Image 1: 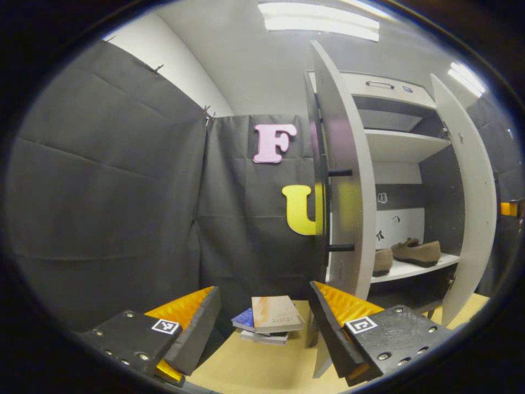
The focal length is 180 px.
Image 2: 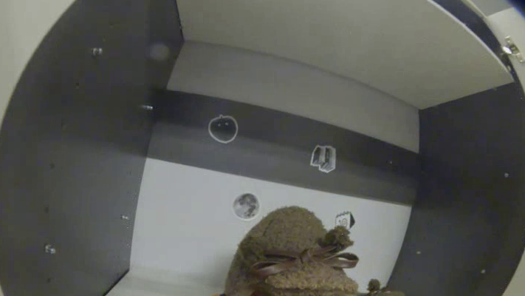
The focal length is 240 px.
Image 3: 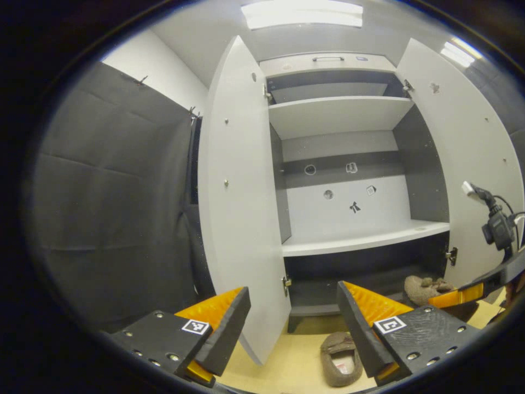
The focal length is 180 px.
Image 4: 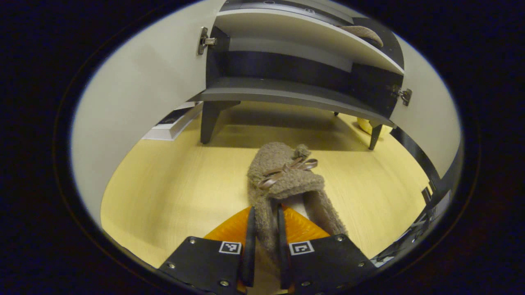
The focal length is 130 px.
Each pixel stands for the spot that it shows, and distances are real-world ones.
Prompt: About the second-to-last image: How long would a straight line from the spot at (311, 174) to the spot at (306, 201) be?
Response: 0.124 m.

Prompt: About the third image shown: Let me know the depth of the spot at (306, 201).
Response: 0.672 m.

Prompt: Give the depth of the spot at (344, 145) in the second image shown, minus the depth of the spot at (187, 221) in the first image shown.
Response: -0.501 m.

